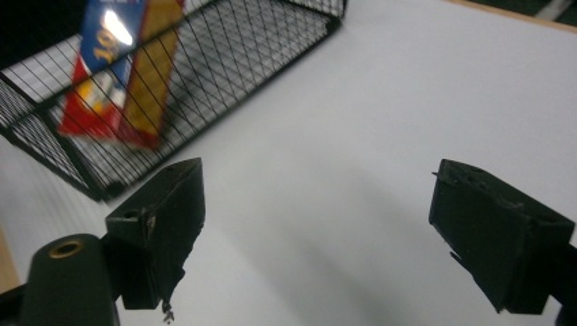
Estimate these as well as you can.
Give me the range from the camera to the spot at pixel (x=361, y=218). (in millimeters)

Roughly 210 millimeters

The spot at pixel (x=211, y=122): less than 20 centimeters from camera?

No

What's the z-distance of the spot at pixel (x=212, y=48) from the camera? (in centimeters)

Roughly 35.9 centimeters

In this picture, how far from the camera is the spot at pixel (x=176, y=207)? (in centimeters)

Roughly 7.6 centimeters

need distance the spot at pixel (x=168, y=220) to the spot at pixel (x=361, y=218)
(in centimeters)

Roughly 16.2 centimeters

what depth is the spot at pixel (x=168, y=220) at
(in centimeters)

Roughly 7.2 centimeters

